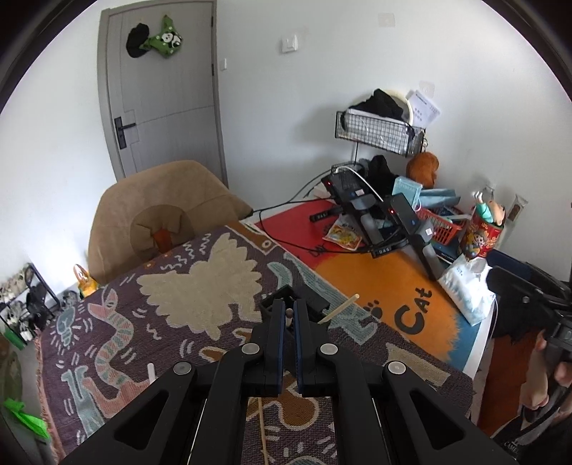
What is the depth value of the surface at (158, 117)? About 45.2 inches.
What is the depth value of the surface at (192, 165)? About 24.0 inches.
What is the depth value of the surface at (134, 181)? About 21.6 inches.
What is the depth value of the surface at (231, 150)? About 60.5 inches.
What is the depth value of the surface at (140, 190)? About 21.8 inches.
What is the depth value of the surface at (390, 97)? About 18.3 inches.
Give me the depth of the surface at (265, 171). I'd estimate 51.9 inches.
